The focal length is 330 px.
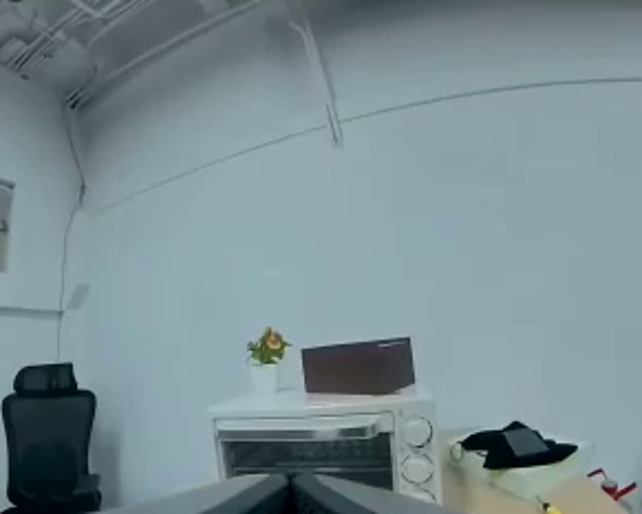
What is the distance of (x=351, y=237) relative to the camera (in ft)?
4.672

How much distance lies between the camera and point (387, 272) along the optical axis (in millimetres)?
1350

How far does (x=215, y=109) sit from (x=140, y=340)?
1.341m

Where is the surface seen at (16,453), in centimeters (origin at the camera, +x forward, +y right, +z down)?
(106.1, -146.7, 88.6)

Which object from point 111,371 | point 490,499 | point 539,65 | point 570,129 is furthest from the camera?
point 111,371

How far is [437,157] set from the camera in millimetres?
1407

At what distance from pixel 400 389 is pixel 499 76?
5.045 ft

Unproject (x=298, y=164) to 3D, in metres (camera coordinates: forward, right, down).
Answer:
(1.573, -0.100, -0.437)

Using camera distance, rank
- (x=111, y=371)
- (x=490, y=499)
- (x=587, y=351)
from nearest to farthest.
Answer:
1. (x=490, y=499)
2. (x=587, y=351)
3. (x=111, y=371)

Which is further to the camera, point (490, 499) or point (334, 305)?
point (334, 305)

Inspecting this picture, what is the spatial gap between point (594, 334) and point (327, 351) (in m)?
1.133

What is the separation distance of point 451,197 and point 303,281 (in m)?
0.708

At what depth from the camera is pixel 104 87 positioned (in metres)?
1.998

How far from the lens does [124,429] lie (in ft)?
4.984

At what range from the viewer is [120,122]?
6.561 feet

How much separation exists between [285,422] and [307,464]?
9.2 centimetres

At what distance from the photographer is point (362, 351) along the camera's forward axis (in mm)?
595

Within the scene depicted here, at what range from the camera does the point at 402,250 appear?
1354 millimetres

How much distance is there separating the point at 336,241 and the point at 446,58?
1.056m

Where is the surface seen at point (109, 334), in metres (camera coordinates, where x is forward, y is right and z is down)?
(1.669, -1.214, 0.411)

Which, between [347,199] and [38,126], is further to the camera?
[38,126]

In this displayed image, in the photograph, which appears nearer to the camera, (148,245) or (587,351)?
(587,351)

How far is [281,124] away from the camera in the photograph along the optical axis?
1650mm
